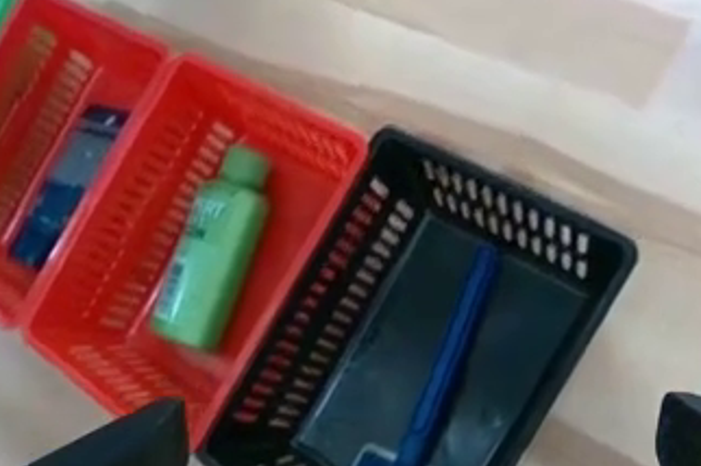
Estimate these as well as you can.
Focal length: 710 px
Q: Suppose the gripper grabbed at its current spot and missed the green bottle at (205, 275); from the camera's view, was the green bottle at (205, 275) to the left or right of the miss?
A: Left.
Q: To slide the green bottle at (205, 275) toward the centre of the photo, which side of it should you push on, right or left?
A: Left.
